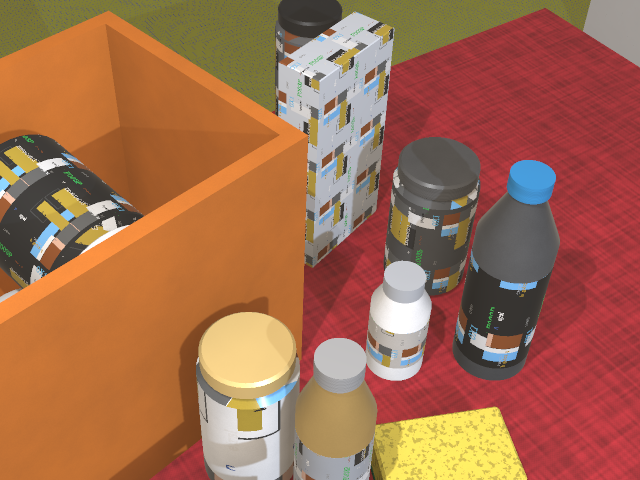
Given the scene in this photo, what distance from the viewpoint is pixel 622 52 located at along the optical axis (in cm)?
241.3

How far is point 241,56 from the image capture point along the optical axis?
240.9 cm

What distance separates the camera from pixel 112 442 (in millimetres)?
599

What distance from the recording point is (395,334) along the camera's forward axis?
0.688m

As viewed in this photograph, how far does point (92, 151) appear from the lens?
0.723 metres

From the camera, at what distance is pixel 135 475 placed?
641 mm

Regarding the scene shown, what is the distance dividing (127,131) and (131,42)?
0.297 feet

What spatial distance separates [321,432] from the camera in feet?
1.816

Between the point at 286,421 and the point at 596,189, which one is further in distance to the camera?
the point at 596,189

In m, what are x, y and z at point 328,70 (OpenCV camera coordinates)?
(0.006, -0.122, 0.685)

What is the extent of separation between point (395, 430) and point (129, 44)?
32.5 centimetres

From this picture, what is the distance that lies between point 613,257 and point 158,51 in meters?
0.435

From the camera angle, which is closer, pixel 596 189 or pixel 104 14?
pixel 104 14

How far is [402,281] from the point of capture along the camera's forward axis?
67.3cm

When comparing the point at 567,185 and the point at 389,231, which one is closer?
the point at 389,231

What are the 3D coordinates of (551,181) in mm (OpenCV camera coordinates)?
(151, -38, 618)

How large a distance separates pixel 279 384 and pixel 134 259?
0.120 meters
